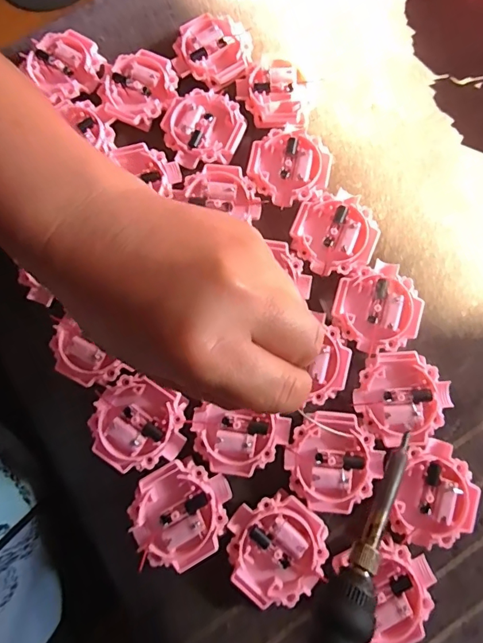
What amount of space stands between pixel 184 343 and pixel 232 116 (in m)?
0.192

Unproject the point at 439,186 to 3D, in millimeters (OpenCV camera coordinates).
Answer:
(135, -93, 262)

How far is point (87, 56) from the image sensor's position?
0.293 metres

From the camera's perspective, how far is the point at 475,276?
0.836ft

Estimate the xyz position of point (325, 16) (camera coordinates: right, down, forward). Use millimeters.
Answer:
(64, -228, 285)

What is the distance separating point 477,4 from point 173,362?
341 millimetres

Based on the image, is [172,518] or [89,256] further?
[172,518]

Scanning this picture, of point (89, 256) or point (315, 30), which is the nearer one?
point (89, 256)

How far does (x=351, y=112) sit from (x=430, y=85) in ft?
0.201

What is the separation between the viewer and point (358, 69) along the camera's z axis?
0.911 feet

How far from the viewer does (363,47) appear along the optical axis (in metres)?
0.278

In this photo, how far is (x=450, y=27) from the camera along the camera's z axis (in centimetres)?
27.3

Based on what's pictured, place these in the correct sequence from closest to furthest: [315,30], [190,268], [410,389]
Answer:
[190,268] < [410,389] < [315,30]

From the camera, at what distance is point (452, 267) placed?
258 mm

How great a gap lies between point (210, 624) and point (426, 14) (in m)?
0.421

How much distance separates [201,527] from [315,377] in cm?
10.1

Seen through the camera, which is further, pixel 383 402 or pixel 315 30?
pixel 315 30

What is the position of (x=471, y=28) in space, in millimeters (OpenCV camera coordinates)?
(172, -218, 270)

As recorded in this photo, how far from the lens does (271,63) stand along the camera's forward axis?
0.897 ft

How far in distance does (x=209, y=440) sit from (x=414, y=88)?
10.67 inches

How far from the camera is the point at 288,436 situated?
10.12 inches

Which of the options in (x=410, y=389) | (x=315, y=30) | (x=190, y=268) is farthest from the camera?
(x=315, y=30)

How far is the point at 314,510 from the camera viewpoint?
0.249 m
